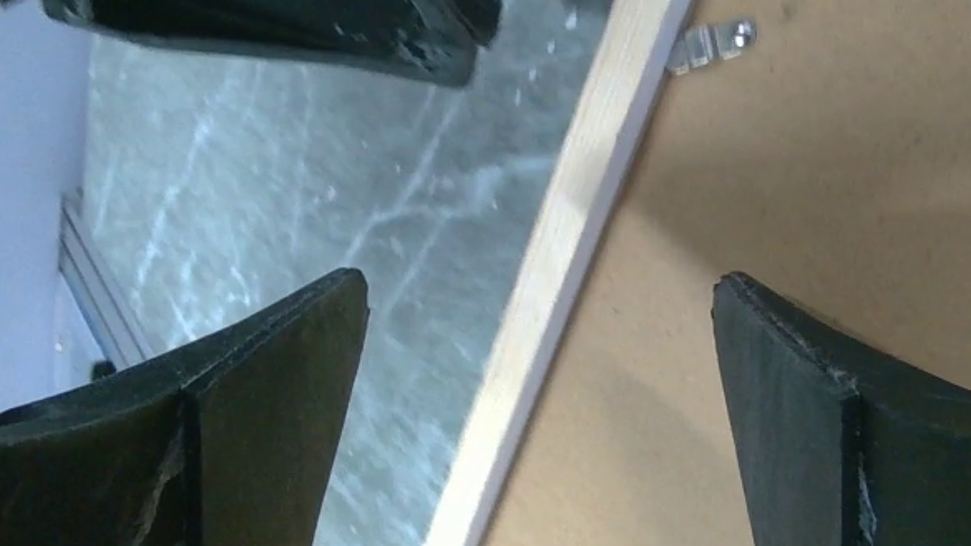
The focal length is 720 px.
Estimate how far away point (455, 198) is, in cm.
24.1
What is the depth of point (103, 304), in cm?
52.0
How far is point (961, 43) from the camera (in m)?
0.127
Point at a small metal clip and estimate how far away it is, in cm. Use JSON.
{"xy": [712, 42], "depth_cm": 15.9}
